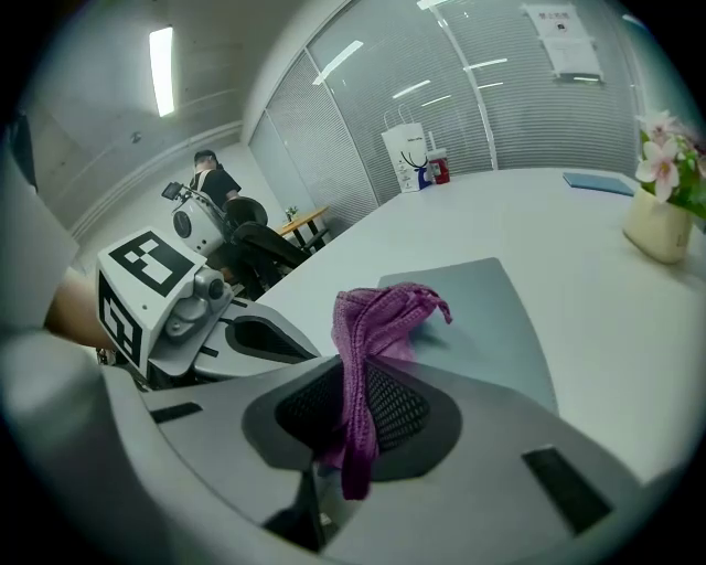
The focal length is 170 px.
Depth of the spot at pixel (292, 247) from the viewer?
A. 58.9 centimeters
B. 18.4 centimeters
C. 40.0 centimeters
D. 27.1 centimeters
A
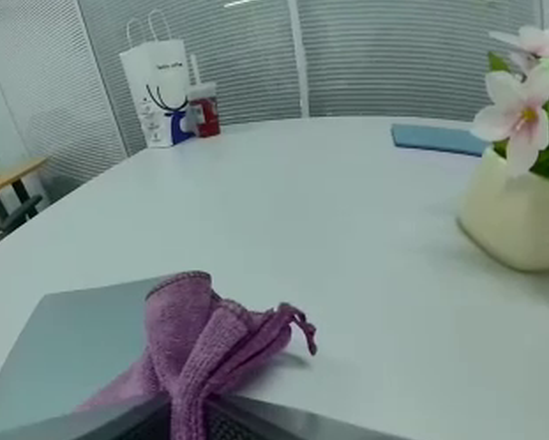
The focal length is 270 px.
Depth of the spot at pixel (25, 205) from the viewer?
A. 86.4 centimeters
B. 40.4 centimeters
A
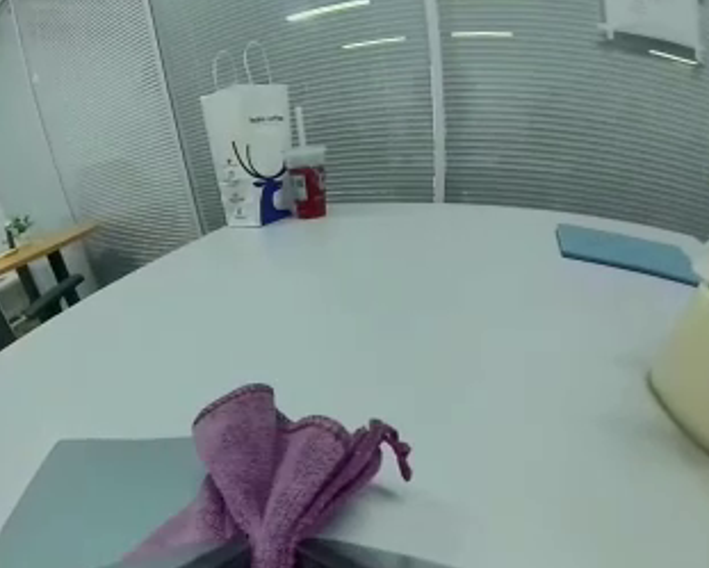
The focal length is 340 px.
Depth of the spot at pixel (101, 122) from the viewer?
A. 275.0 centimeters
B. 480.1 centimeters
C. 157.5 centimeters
C
